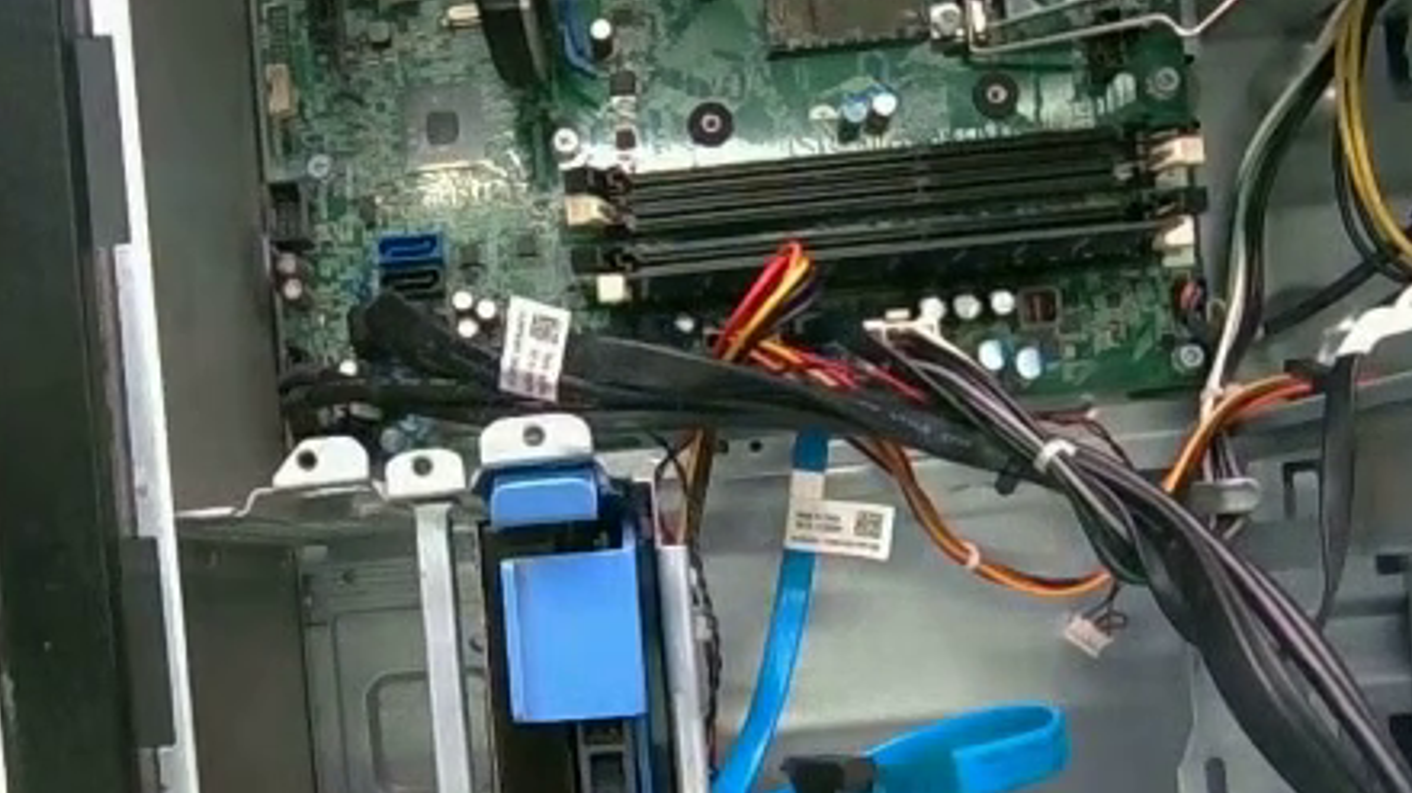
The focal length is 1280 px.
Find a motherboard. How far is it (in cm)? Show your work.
Location: (595, 49)
Edge pixels: (261, 96), (1192, 96)
Apparent size = 1192 − 261 = 931 px
Real size ≈ 24.4 cm
Distance = focal length × real size / apparent size = 1280 × 24.4 / 931 = 33.5 cm
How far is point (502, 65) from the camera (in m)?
0.302
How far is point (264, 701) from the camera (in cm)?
30.8
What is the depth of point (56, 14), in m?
0.186
